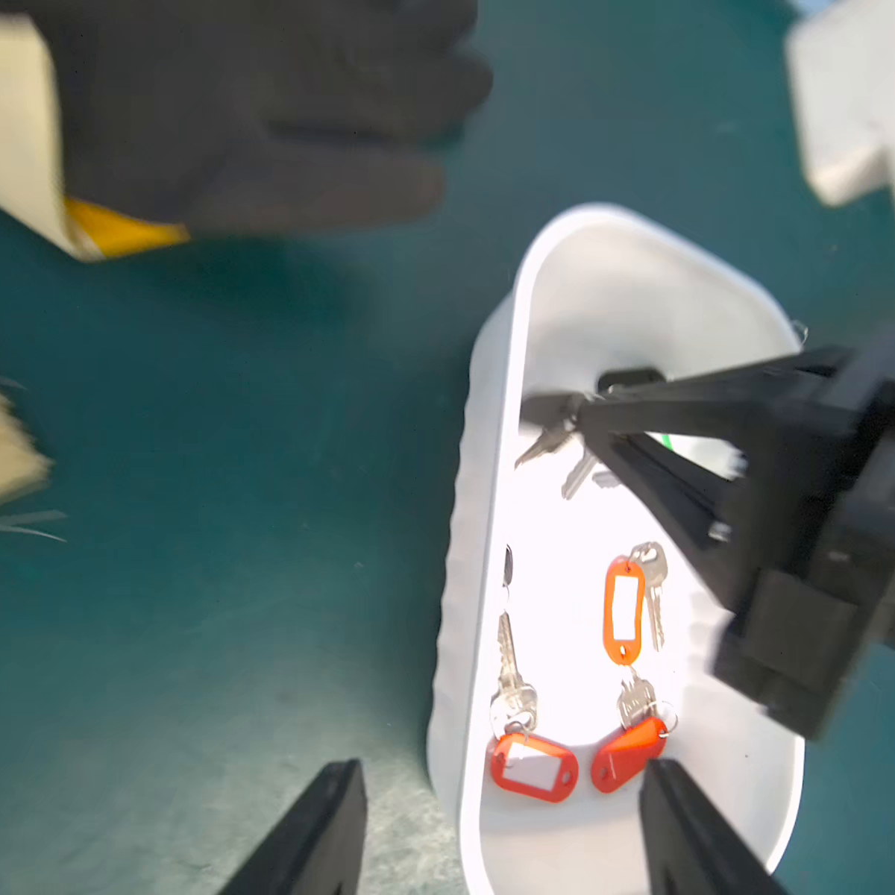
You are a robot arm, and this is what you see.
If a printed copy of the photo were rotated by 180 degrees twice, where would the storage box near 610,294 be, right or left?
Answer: Right
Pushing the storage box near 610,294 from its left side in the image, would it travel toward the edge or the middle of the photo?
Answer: The edge
